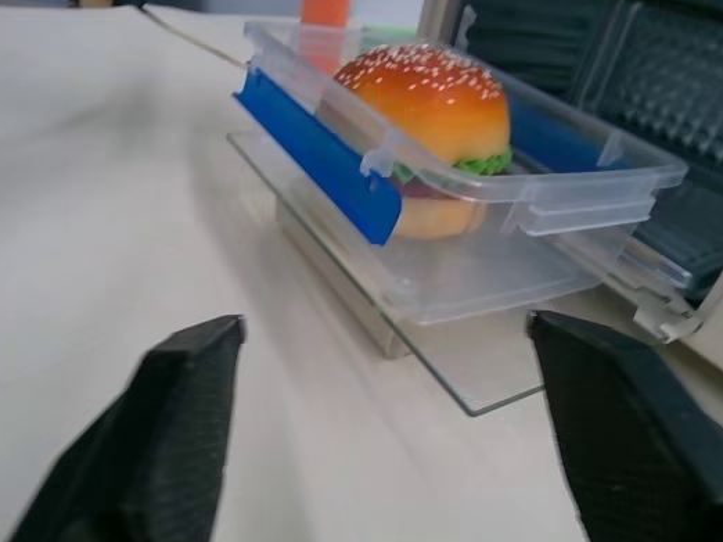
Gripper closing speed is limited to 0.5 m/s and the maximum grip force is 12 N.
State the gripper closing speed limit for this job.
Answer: 0.5 m/s
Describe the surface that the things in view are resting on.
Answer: They are on a plain, smooth white surface like a tabletop.
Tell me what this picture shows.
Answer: Two dark gripper fingers point toward a clear plastic container with blue clips holding a toy-like burger, which sits on a glass plate beside an open appliance with a dark interior.
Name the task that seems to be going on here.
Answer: Handling a container of food by an open appliance
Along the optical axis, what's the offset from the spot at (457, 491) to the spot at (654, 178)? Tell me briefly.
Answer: 4.1 cm more distance.
